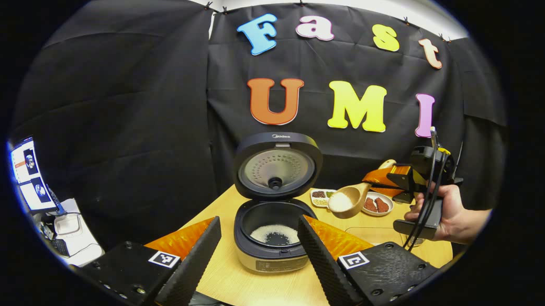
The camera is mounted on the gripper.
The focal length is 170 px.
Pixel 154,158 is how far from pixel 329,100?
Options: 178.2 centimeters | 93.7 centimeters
93.7 centimeters
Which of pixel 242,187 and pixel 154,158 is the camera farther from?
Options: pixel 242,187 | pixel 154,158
pixel 154,158
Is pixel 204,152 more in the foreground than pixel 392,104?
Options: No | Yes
No
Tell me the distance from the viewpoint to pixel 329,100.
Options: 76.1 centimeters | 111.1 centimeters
76.1 centimeters
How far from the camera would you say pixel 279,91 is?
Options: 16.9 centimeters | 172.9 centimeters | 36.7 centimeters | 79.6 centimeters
79.6 centimeters
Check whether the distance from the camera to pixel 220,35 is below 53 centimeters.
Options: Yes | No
No
